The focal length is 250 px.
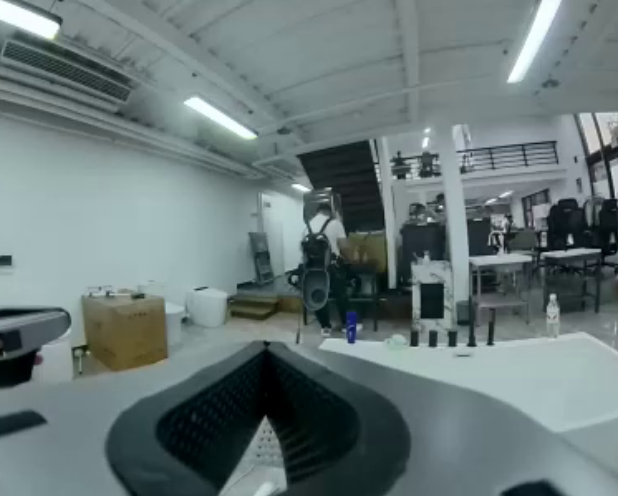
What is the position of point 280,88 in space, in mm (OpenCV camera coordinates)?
(-290, -1868, 2591)

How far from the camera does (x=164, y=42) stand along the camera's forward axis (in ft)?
4.505

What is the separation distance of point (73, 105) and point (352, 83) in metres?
3.124

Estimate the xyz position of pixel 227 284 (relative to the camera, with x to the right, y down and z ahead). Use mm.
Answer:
(-1517, 707, 4538)

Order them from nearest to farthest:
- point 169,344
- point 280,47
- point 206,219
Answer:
point 280,47
point 169,344
point 206,219

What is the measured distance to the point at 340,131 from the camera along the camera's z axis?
3917 mm

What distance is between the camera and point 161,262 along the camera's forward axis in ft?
10.634

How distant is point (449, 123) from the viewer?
3.060 meters

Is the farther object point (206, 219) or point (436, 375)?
point (206, 219)

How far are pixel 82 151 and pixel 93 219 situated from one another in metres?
0.871

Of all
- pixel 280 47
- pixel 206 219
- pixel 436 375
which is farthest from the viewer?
pixel 206 219

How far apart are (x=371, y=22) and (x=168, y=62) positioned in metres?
1.937

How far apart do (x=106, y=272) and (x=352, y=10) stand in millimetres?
3784

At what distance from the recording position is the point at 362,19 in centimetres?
163.5

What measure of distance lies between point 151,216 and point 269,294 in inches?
92.80

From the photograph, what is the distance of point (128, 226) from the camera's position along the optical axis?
277.4 centimetres

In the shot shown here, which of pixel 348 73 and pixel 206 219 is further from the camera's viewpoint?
pixel 206 219

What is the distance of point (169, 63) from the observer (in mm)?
1819

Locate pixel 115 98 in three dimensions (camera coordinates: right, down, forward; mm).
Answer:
(-1941, -1515, 1819)

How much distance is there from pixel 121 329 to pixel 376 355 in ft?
7.179

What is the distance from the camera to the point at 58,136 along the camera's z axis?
1863mm

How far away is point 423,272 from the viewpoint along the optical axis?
9.729ft

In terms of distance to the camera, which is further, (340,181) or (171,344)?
(340,181)
